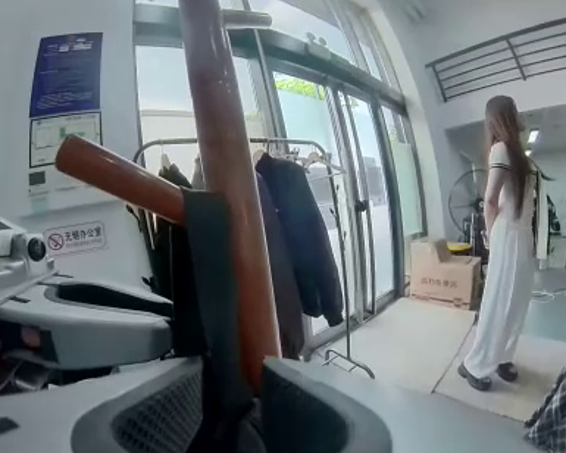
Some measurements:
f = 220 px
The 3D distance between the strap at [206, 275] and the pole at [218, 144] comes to 7.7 cm.
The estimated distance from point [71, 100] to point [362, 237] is 225.1 cm.
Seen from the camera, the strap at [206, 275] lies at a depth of 9.8 cm.
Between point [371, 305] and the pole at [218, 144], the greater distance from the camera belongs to point [371, 305].
